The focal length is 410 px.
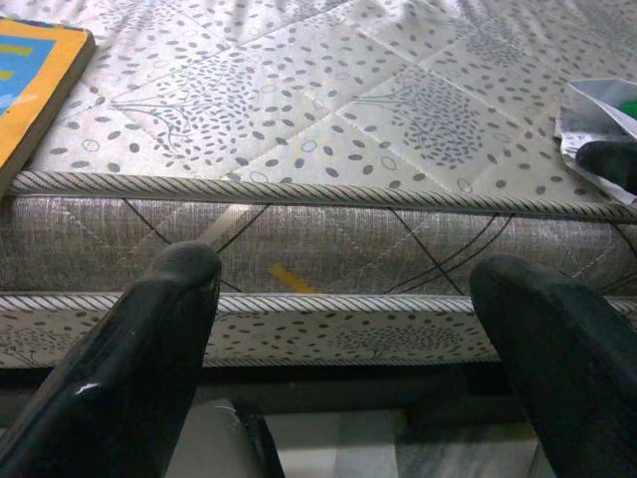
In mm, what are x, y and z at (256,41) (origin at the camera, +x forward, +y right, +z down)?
(316, -50, -153)

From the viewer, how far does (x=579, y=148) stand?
0.25m

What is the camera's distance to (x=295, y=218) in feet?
0.75

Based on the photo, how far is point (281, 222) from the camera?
0.23 meters

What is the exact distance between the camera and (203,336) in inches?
3.51

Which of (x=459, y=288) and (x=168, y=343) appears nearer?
(x=168, y=343)

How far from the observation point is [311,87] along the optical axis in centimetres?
28.9

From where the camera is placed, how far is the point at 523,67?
34.5cm

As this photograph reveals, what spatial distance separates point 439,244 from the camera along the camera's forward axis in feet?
0.80

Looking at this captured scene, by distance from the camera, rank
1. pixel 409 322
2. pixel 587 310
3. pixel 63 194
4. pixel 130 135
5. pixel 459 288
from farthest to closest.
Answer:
pixel 409 322 > pixel 459 288 > pixel 130 135 > pixel 63 194 > pixel 587 310

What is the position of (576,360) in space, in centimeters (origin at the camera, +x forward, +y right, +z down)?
(6.4, 4.1, 2.0)

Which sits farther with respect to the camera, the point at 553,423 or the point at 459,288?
the point at 459,288

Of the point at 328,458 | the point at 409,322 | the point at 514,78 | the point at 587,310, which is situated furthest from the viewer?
the point at 328,458

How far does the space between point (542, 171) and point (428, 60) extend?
0.13 metres

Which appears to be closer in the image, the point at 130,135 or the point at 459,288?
the point at 130,135

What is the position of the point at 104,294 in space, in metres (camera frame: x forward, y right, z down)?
(0.240, -0.128, 0.034)

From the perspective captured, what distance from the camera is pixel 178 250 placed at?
93 mm

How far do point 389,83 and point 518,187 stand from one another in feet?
0.40

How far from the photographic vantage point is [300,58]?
0.31 metres

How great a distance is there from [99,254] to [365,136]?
0.17m

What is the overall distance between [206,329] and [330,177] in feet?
0.53

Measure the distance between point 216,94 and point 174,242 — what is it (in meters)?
0.11

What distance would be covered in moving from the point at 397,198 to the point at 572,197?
0.391ft
